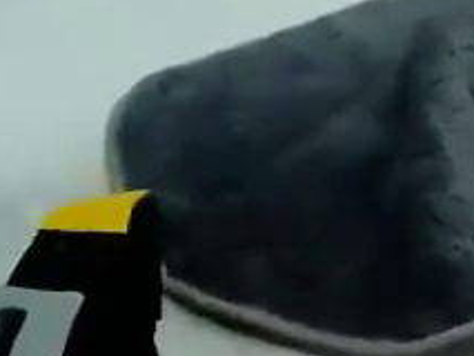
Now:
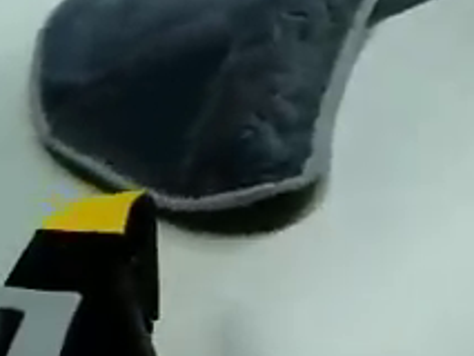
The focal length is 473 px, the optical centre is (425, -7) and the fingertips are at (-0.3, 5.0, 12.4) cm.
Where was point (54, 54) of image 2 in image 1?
[137, 166]
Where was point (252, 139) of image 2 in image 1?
[463, 259]
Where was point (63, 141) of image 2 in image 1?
[189, 282]
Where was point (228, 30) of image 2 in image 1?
[371, 131]
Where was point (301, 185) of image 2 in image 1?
out of view
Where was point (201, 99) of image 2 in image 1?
[375, 219]
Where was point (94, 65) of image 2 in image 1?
[194, 178]
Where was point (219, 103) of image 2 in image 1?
[403, 222]
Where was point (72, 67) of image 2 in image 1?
[165, 184]
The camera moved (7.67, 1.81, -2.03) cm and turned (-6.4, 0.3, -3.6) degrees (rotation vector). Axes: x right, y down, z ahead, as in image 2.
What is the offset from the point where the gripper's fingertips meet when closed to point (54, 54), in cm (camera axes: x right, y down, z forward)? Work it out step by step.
Match in image 1: (137, 166)
Lens distortion: too large to triangulate
Depth ≈ 22.6 cm
Right of the camera ≈ -23.2 cm
Down from the camera ≈ 3.8 cm
From the fingertips = (right, down, depth) - fingertips = (-23.2, 3.8, 22.6) - (-0.3, 5.0, 12.4) = (-22.9, -1.2, 10.2) cm
Would the fingertips close on that exact spot? no
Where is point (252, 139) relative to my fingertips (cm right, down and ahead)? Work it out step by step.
Match in image 1: (463, 259)
Lens distortion: too large to triangulate
Depth ≈ 17.7 cm
Right of the camera ≈ -7.1 cm
Down from the camera ≈ 5.9 cm
From the fingertips = (right, down, depth) - fingertips = (-7.1, 5.9, 17.7) - (-0.3, 5.0, 12.4) = (-6.8, 0.9, 5.3) cm
Would the fingertips close on that exact spot? no
